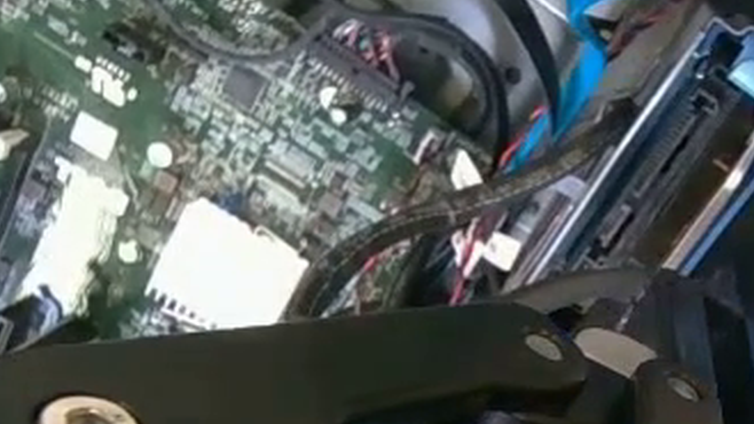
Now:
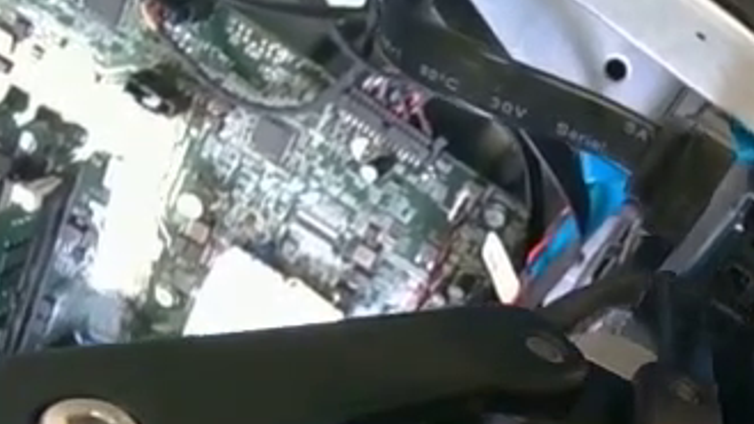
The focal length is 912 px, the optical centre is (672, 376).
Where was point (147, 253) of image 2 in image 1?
[112, 208]
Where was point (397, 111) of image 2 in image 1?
[366, 57]
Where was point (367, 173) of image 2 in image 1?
[336, 117]
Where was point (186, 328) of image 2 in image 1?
[150, 289]
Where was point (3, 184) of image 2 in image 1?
out of view
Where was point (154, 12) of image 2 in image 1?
out of view
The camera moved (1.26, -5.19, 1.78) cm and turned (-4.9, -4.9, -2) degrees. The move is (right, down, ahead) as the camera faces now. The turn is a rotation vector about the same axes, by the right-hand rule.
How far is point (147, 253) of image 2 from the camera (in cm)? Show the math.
Same point in image 1: (112, 208)
Lens distortion: too large to triangulate
Estimated depth ≈ 31.3 cm
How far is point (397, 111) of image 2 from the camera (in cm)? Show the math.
Same point in image 1: (366, 57)
Lens distortion: small
Without the rotation = (366, 57) rotated by (4.9, 4.9, 2) degrees = (454, -34)
Disparity in y = -34 - 111 = -145 px
Pixels from centre = -34 - 376 = -410 px
Depth = (focal length * move down - pixels from centre * move ahead) / disparity = (912 * (-5.19) - (-410) * 1.78) / (-145) = (-4733.28 - (-729.8)) / (-145) = -4003.48 / (-145) = 27.6 cm
